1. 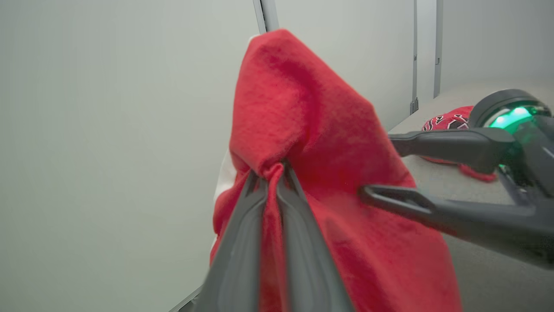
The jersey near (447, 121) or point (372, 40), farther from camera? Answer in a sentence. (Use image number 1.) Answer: Point (372, 40), it's more distant.
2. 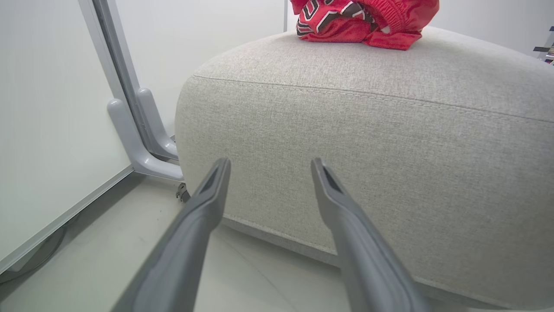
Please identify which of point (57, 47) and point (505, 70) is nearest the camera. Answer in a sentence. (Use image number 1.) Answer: It's point (57, 47).
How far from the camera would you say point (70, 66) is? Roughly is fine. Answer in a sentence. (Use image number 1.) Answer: The depth is 371 mm.
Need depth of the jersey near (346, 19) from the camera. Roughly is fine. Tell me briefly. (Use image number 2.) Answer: Estimated at 263 mm.
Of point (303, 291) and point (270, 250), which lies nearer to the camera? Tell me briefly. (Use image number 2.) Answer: Looks like point (303, 291).
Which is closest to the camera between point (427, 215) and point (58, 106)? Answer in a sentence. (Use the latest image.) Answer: Point (427, 215) is the nearer one.
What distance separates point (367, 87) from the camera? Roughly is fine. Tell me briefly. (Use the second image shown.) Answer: Around 207 mm.
